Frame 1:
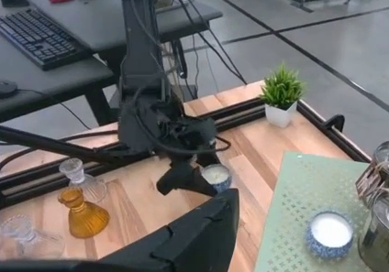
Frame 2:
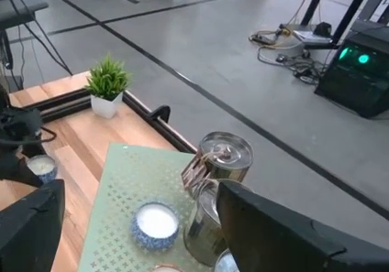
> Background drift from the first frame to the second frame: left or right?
left
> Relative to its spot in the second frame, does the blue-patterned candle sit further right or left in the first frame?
right
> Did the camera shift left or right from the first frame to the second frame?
right
